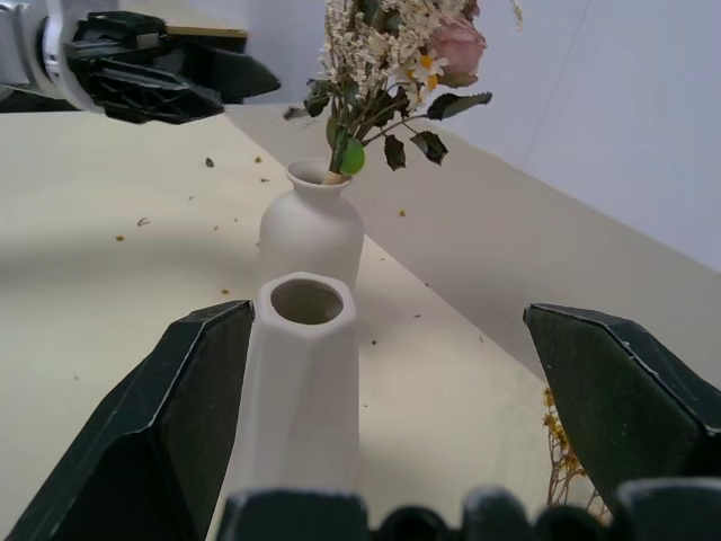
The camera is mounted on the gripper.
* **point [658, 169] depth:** 58.3 cm
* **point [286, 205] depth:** 31.0 cm
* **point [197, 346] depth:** 7.1 cm
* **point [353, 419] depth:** 21.1 cm
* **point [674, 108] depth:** 55.3 cm
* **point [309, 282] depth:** 20.0 cm
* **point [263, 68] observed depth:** 30.2 cm
